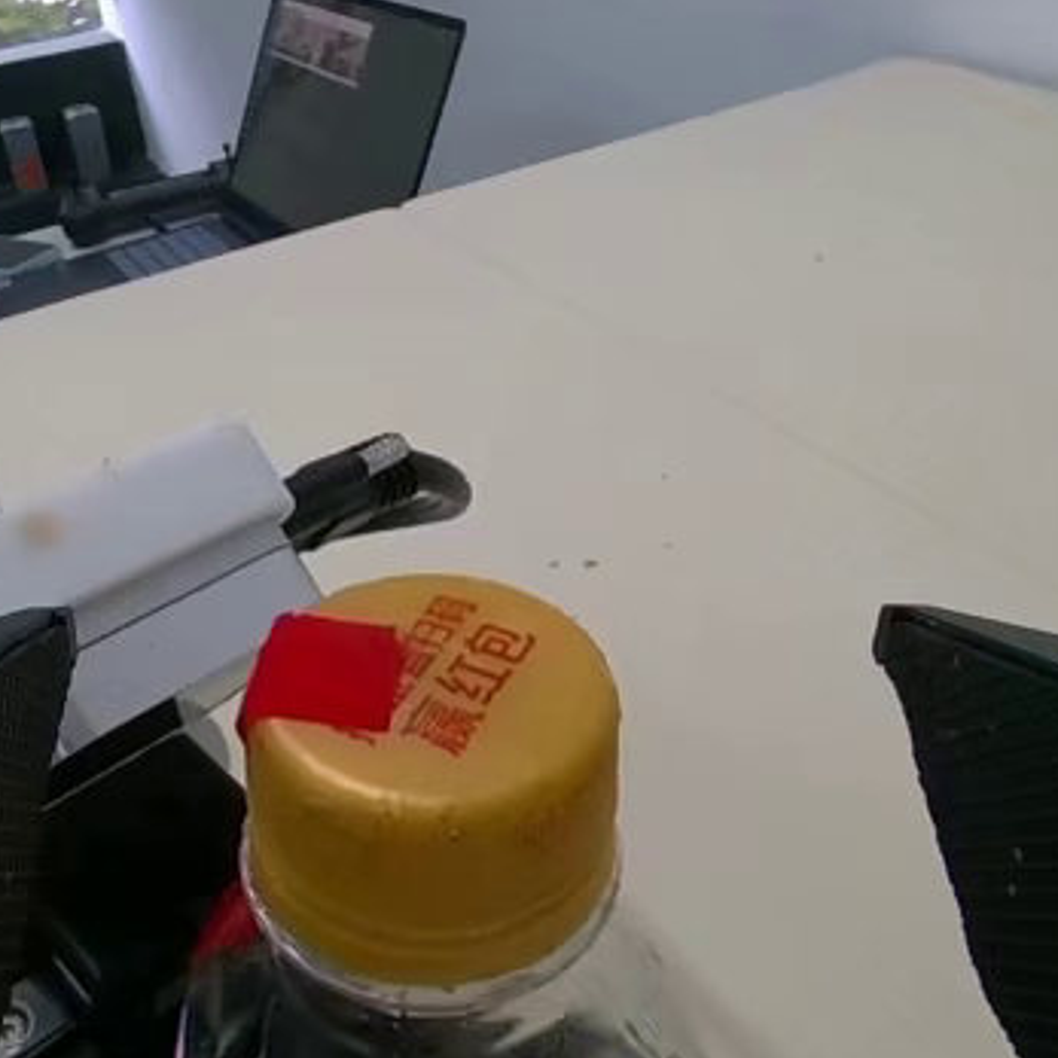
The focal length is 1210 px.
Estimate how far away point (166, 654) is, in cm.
13.8
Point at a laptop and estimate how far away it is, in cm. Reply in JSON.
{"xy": [352, 71], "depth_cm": 88.4}
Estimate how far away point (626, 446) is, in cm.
42.3
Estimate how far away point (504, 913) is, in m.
0.083
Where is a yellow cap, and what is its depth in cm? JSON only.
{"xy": [434, 852], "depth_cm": 7.9}
